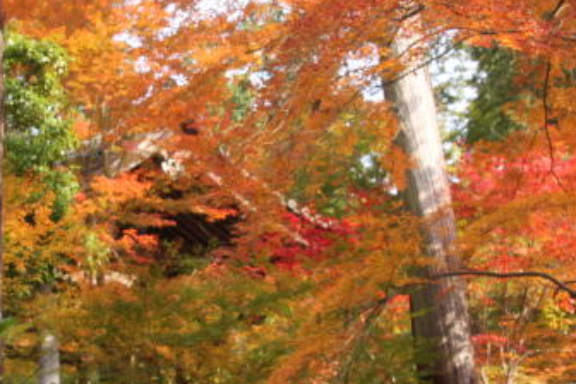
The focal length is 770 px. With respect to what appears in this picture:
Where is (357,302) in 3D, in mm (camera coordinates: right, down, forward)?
(553, 896, 6316)

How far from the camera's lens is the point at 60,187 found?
28.1ft

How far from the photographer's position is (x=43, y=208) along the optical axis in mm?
8304

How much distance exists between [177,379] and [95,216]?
300 cm

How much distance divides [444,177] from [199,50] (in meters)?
3.65

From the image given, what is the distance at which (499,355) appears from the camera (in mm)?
9832

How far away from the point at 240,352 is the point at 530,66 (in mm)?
3449

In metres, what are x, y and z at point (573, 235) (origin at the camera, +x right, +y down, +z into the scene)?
(2.57, 0.40, 7.33)

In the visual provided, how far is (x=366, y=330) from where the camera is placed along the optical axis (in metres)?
5.81

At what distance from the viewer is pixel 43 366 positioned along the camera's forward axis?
8.37 m

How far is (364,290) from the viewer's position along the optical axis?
6.16 m

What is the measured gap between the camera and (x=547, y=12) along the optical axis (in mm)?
5610

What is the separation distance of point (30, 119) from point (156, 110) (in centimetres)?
152

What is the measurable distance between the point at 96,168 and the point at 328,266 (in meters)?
3.69

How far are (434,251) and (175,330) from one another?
252 cm

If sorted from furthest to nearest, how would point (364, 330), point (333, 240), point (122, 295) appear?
1. point (333, 240)
2. point (122, 295)
3. point (364, 330)

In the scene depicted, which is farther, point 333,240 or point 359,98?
point 333,240

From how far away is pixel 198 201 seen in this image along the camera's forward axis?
882cm

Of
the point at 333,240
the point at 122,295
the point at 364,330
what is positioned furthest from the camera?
the point at 333,240

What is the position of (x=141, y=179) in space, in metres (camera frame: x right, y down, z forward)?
(-1.90, -0.17, 9.84)

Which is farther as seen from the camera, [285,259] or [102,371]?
[285,259]

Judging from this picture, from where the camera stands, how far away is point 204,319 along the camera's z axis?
7.08 metres

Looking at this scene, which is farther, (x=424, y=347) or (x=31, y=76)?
(x=31, y=76)
